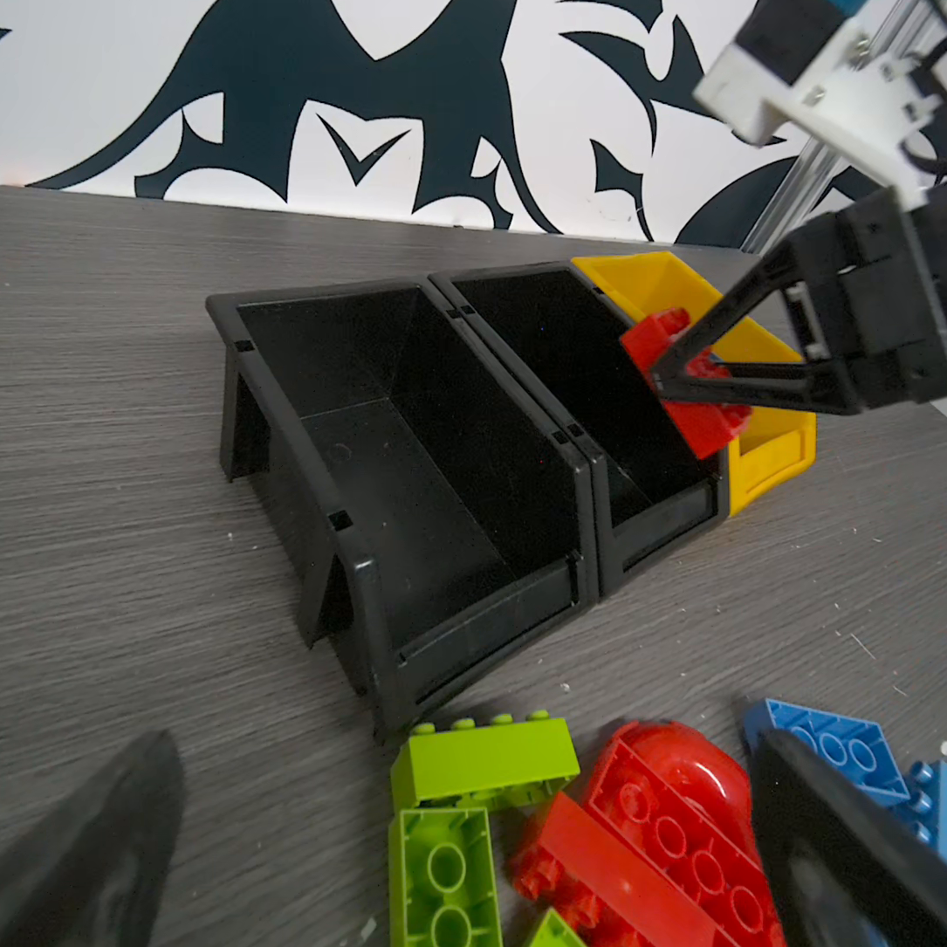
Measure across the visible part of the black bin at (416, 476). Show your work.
Physical size ≈ 18.6 cm
Edge pixels: (273, 292), (513, 651)
Apparent size = √((513 − 273)² + (651 − 292)²) = 432 px
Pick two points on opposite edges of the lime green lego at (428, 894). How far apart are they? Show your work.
Physical size ≈ 3.4 cm
Edge pixels: (390, 895), (496, 894)
Apparent size = √((496 − 390)² + (895 − 894)²) = 106 px
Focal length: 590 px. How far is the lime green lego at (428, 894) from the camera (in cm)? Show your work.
Distance = focal length × physical size / apparent size = 590 × 3.4 / 106 = 18.9 cm
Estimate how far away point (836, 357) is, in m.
0.203
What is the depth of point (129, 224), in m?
0.414
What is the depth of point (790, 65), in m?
0.213
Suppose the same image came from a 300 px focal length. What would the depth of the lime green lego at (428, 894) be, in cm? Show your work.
Distance = focal length × physical size / apparent size = 300 × 3.4 / 106 = 9.6 cm
